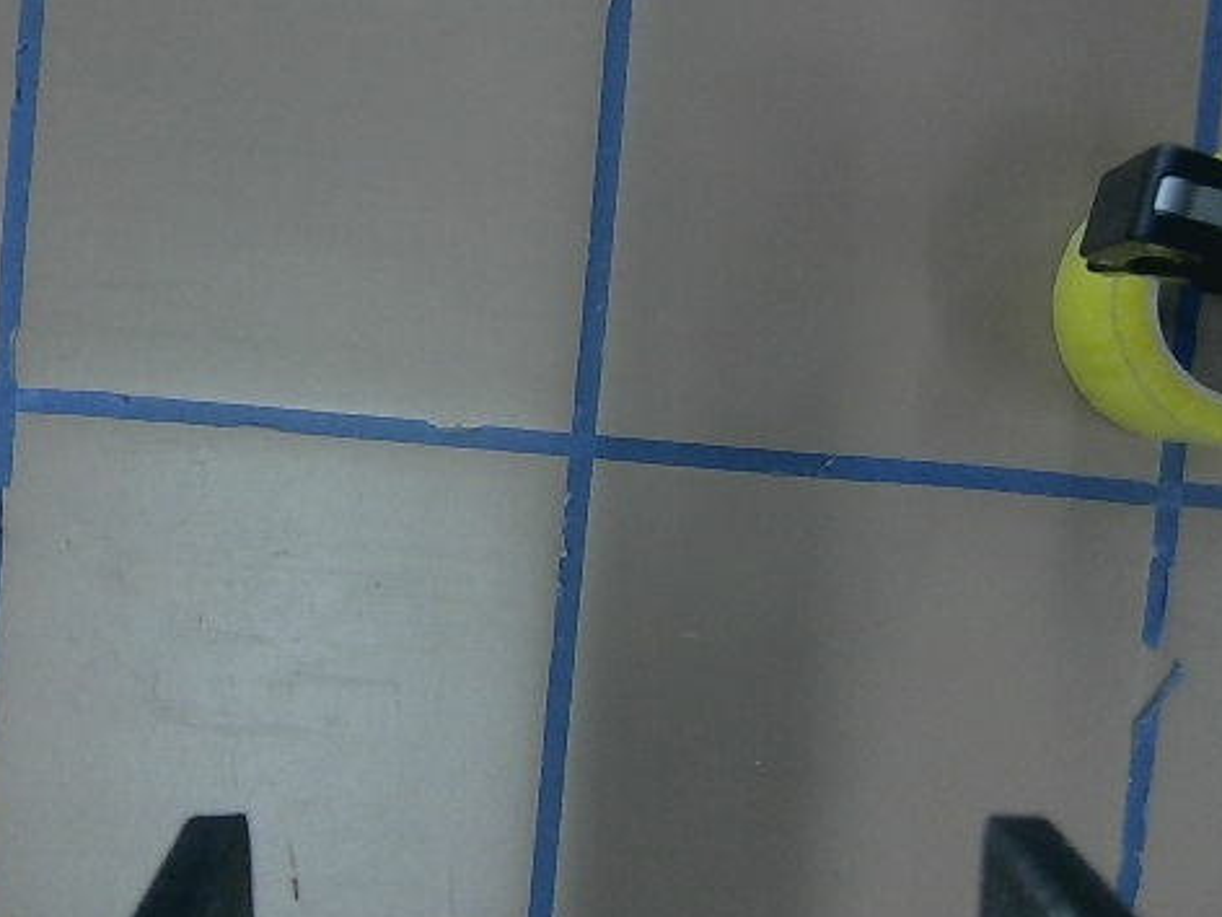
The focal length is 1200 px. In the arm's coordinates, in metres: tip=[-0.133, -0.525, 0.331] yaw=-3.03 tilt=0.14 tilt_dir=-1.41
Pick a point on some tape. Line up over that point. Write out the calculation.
Tape: pixel (1114, 350)
Where the gripper would land: (558, 571)
Gap right in the image ≈ 0.209 m
Gap up in the image ≈ 0.083 m
Image right, in the arm's axes = (cos(yaw), sin(yaw)) = (cos(-3.03), sin(-3.03)) = (-0.994, -0.111)
Image up, in the arm's axes = (-sin(yaw), cos(yaw)) = (0.111, -0.994)
Move = gap right × image right + gap up × image up = 0.209 × (-0.994, -0.111) + 0.083 × (0.111, -0.994) = (-0.199, -0.106) m
Target = tip + move = (-0.133, -0.525) + (-0.199, -0.106) = (-0.332, -0.631) m
Length of the move = √((-0.199)² + (-0.106)²) = 0.225 m
Already lined up (within 0.02 m)? 0.225 ≥ 0.02, so no
